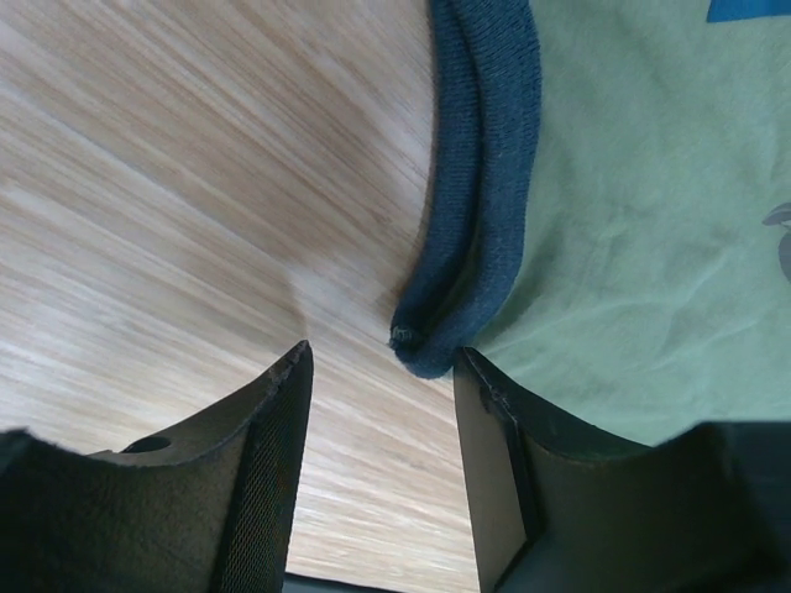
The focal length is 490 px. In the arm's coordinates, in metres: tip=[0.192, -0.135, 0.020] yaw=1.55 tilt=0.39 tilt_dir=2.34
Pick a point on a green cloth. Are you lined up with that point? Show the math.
Green cloth: at (644, 318)
Where the gripper would land: (374, 331)
Gap right in the picture ≈ 0.110 m
Gap up in the picture ≈ -0.016 m (measured parallel to the ground, though from here the point appears above the landing spot)
Picture right, in the arm's axes = (cos(yaw), sin(yaw)) = (cos(1.55), sin(1.55)) = (0.021, 1.000)
Picture up, in the arm's axes = (-sin(yaw), cos(yaw)) = (-1.000, 0.021)
Move = gap right × picture right + gap up × picture up = 0.110 × (0.021, 1.000) + (-0.016) × (-1.000, 0.021) = (0.018, 0.110) m
New position = tip + move = (0.192, -0.135) + (0.018, 0.110) = (0.210, -0.025) m
Length of the move = √(0.018² + 0.110²) = 0.111 m
Lined up (within 0.02 m)? 0.111 ≥ 0.02, so no
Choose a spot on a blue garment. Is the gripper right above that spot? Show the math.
Blue garment: at (465, 272)
Where the gripper would land: (374, 331)
Gap right in the picture ≈ 0.027 m
Gap up in the picture ≈ 0.023 m
Picture right, in the arm's axes = (cos(yaw), sin(yaw)) = (cos(1.55), sin(1.55)) = (0.021, 1.000)
Picture up, in the arm's axes = (-sin(yaw), cos(yaw)) = (-1.000, 0.021)
Move = gap right × picture right + gap up × picture up = 0.027 × (0.021, 1.000) + 0.023 × (-1.000, 0.021) = (-0.022, 0.027) m
New position = tip + move = (0.192, -0.135) + (-0.022, 0.027) = (0.170, -0.108) m
Length of the move = √((-0.022)² + 0.027²) = 0.035 m
Lined up (within 0.02 m)? 0.035 ≥ 0.02, so no
